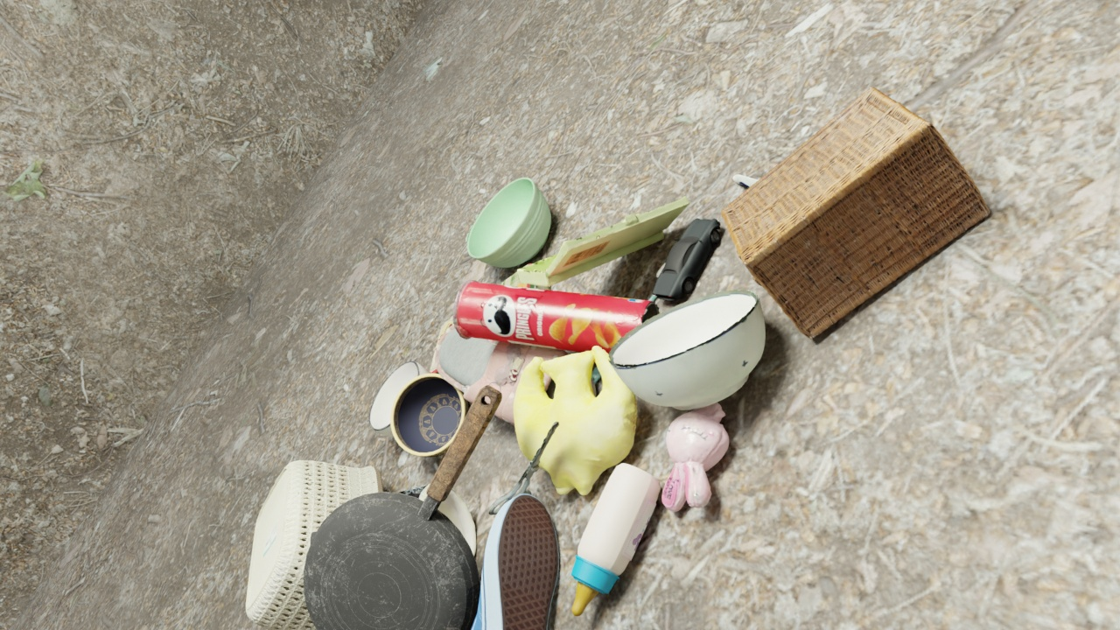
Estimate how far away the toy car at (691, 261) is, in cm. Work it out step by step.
Edges: (711, 219), (664, 300)
Physical span ≈ 10.8 cm
Span in the image = √((711 - 664)² + (300 - 219)²) = 94 px
Focal length ≈ 800 px
Distance = focal length × physical span / span in the image = 800 × 10.8 / 94 = 91.9 cm
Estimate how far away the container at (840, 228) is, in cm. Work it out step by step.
Edges: (753, 277), (945, 140)
Physical span ≈ 21.4 cm
Span in the image = √((945 - 753)² + (277 - 140)²) = 236 px
Distance = focal length × physical span / span in the image = 800 × 21.4 / 236 = 72.5 cm
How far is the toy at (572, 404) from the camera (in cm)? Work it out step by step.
Edges: (585, 351), (585, 496)
Physical span ≈ 15.7 cm
Span in the image = 496 - 351 = 145 px
Distance = focal length × physical span / span in the image = 800 × 15.7 / 145 = 86.6 cm
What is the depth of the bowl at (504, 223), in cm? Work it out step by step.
Edges: (535, 184), (471, 257)
Physical span ≈ 15.1 cm
Span in the image = √((535 - 471)² + (257 - 184)²) = 97 px
Distance = focal length × physical span / span in the image = 800 × 15.1 / 97 = 124.5 cm
